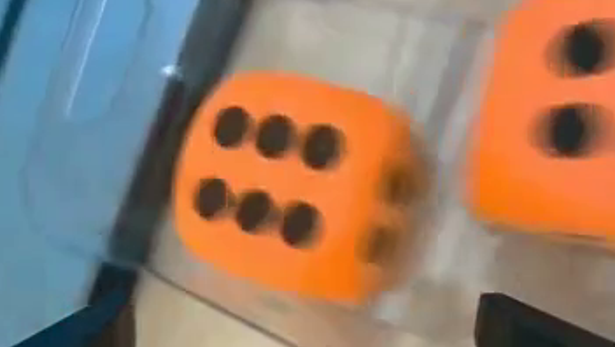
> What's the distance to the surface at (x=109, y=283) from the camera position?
357 mm
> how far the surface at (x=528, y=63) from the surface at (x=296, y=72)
153 mm
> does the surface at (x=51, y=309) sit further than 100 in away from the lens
No
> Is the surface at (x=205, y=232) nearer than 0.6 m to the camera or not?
Yes
